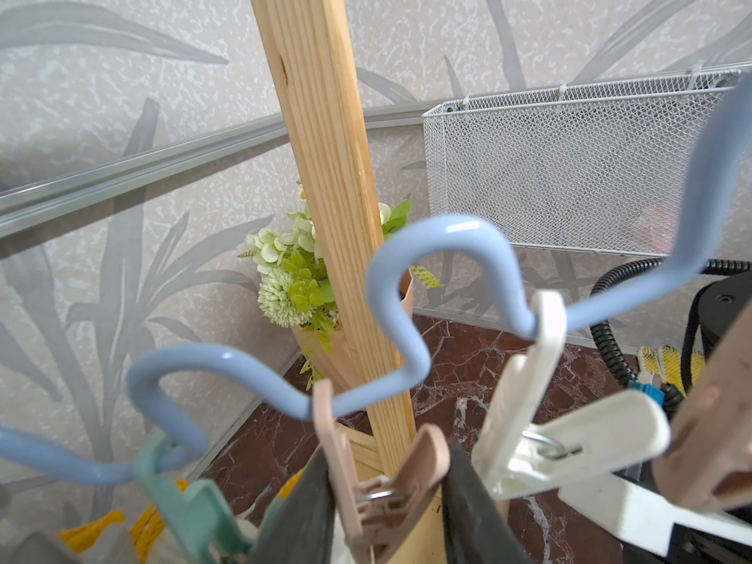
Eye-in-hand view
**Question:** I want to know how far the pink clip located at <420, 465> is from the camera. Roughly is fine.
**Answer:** 8 centimetres

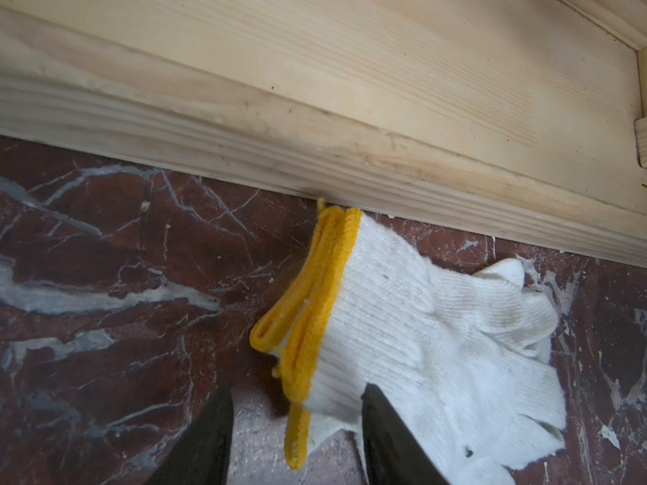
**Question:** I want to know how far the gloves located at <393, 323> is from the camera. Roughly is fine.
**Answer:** 11 centimetres

